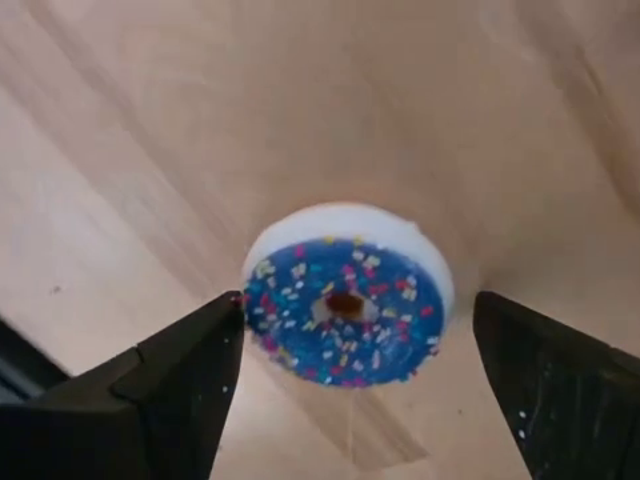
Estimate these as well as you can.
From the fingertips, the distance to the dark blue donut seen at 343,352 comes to 1.2 centimeters.
